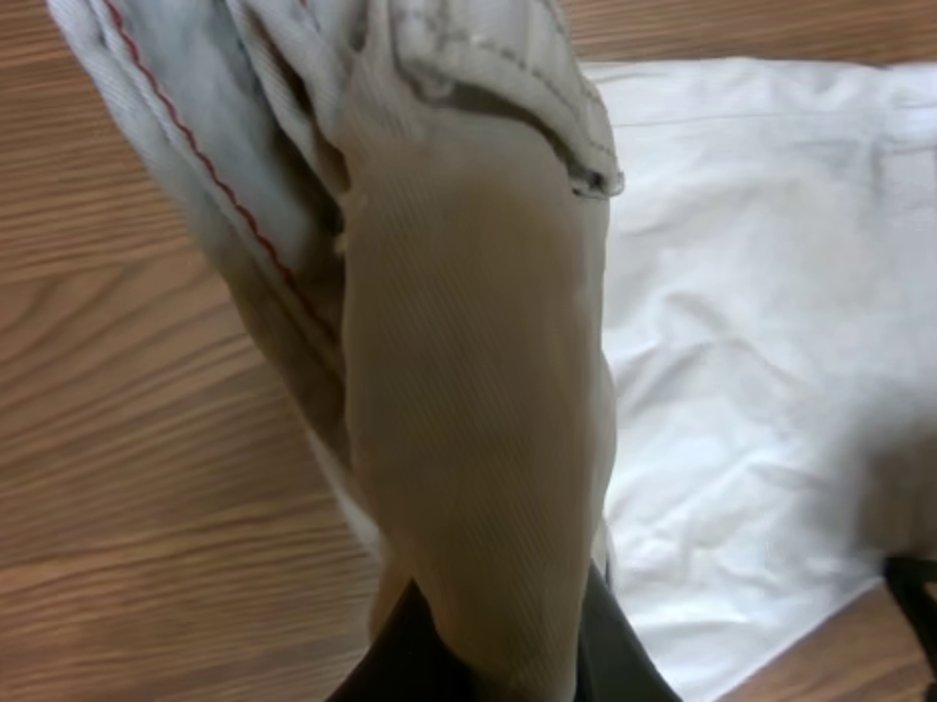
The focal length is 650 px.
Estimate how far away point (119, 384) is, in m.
0.292
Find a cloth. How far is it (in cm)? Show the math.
Location: (803, 464)
Edge pixels: (783, 63), (806, 630)
Span in pixels = sqrt((806 - 783)^2 + (630 - 63)^2) = 567 px
Physical span ≈ 29.3 cm
Distance from the camera = focal length * physical span / span in pixels = 650 * 29.3 / 567 = 33.6 cm
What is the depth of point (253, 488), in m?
0.304
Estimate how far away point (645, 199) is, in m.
0.315
